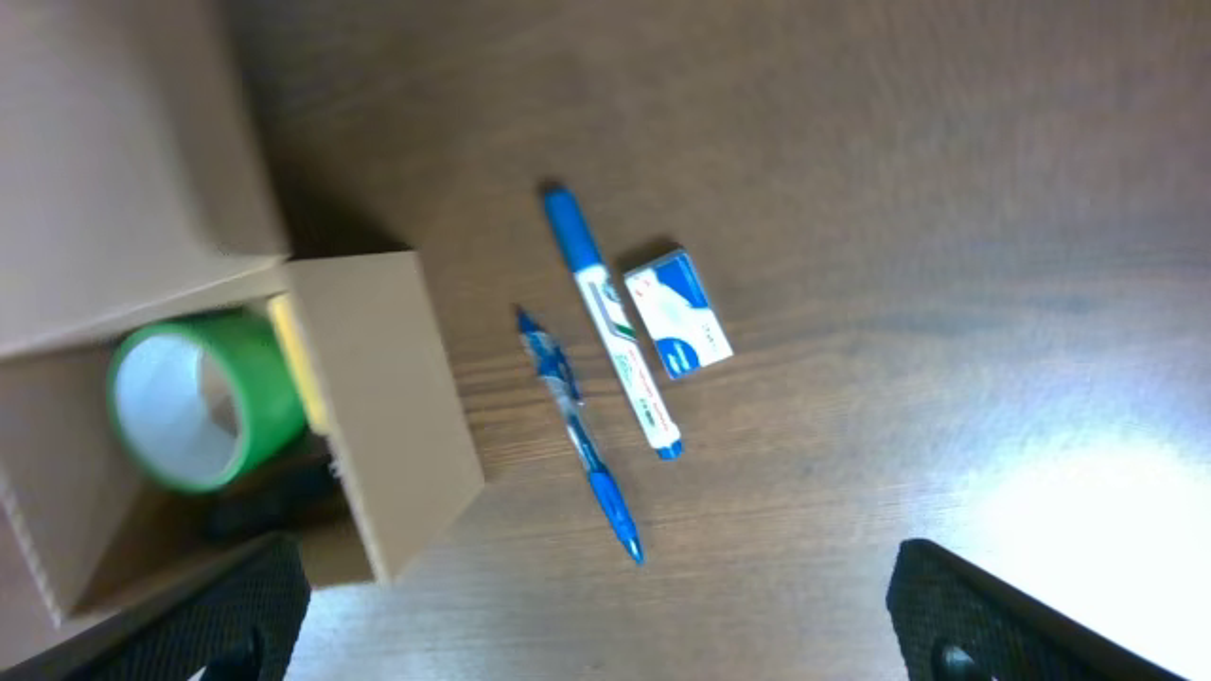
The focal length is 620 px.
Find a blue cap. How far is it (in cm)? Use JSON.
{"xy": [570, 226], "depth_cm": 28.9}
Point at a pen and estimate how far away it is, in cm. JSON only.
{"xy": [549, 358], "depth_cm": 31.2}
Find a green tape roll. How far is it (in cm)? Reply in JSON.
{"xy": [203, 398], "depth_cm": 36.7}
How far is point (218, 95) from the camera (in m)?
0.22
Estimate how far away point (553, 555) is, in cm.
34.2
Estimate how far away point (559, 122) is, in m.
0.29
